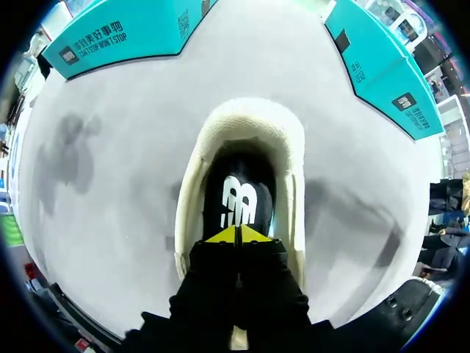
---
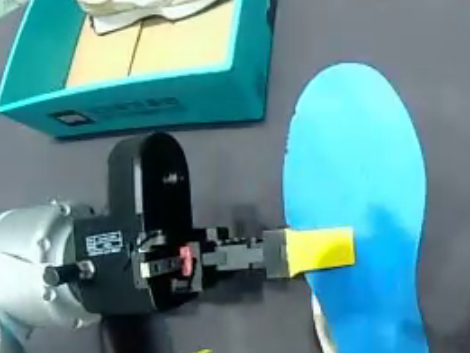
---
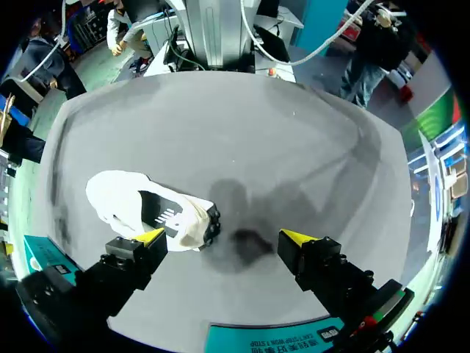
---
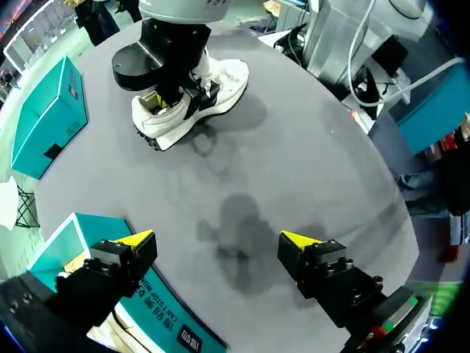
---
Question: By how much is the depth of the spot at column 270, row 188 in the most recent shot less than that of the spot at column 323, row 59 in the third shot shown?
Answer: 1122 millimetres

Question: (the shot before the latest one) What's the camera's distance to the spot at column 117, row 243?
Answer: 63 millimetres

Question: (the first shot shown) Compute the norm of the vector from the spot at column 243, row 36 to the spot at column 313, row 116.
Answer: 187 millimetres

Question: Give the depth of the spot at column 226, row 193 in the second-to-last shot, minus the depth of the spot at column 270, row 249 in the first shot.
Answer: 214 millimetres

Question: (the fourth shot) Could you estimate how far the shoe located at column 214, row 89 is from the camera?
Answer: 303 millimetres

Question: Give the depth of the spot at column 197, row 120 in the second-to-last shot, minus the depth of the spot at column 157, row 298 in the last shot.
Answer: 113 millimetres

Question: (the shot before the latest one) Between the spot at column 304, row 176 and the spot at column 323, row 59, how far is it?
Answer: 2341 millimetres

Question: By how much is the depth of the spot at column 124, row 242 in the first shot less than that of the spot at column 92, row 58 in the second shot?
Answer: 461 millimetres

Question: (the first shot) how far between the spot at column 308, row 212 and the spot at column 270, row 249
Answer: 121 millimetres

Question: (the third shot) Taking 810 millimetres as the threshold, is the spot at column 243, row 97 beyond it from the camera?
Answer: No

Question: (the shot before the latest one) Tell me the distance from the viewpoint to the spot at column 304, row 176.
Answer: 297 millimetres

